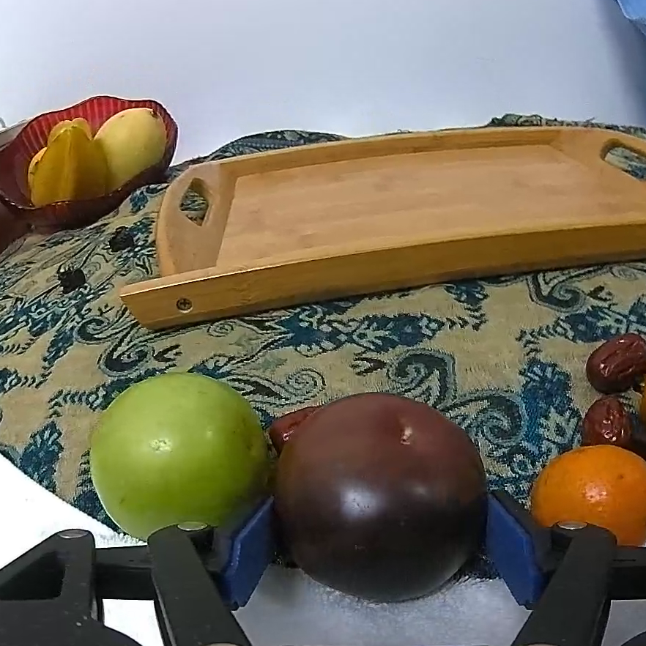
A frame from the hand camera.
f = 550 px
### A curtain drawn sideways across the camera's view hides the green round apple sooner than the yellow star fruit @ (x=73, y=161). Was it drawn from the left or right?
right

### Making a two-panel strip of the dark purple round plum and the yellow star fruit @ (x=73, y=161) arranged as they are in the photo, which panel goes on the right, the yellow star fruit @ (x=73, y=161) or the dark purple round plum?
the dark purple round plum

### If a zoomed-in crop is centered on the green round apple and I want it on the dark purple round plum instead, which way do I slide the crop, left or right?
right

### If the image is split into two equal columns numbered 0 and 1 from the right, which holds the yellow mango, column 1 or column 0?
column 1

### Moving the yellow star fruit @ (x=73, y=161) and the dark purple round plum only sideways so that one eclipses the other as seen from the camera, which does the eclipsing, the dark purple round plum or the yellow star fruit @ (x=73, y=161)?
the dark purple round plum

### Is there more horizontal room between the yellow mango and the right edge of the photo than between it and the left edge?
yes

